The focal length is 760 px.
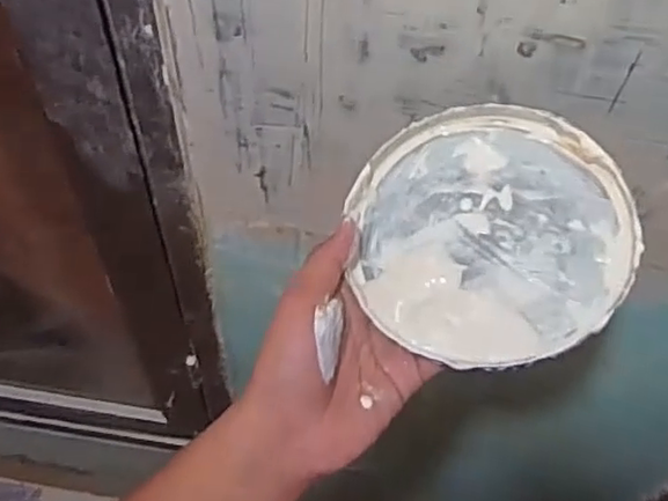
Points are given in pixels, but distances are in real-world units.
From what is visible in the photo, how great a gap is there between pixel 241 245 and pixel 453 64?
272 millimetres

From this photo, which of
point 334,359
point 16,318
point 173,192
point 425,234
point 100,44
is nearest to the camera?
point 334,359

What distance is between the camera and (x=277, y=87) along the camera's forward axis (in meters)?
0.49

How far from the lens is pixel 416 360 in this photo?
40.6 cm

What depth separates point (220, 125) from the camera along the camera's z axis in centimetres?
53.0

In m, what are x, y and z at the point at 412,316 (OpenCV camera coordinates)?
(0.042, 0.035, 0.406)

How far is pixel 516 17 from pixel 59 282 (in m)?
1.48

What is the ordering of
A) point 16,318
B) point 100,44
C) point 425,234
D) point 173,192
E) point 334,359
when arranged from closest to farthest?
point 334,359
point 425,234
point 100,44
point 173,192
point 16,318

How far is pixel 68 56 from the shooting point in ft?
1.66

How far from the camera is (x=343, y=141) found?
0.53 metres

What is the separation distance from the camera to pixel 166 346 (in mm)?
896

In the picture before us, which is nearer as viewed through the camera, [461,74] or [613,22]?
[613,22]

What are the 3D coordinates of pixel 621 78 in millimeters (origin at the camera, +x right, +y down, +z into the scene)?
(168, -101, 443)

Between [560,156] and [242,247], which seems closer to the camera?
[560,156]

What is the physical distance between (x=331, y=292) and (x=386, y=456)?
624mm

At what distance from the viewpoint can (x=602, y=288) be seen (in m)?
0.39

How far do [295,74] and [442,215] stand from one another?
135 mm

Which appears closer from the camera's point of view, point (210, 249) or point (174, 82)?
point (174, 82)

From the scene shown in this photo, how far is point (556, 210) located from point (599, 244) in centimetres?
2.9

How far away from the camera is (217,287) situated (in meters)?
0.71

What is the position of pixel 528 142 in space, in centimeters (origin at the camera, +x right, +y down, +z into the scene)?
(11.1, -6.2, 43.4)

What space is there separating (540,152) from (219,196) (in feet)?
0.88

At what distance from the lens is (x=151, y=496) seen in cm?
40.8
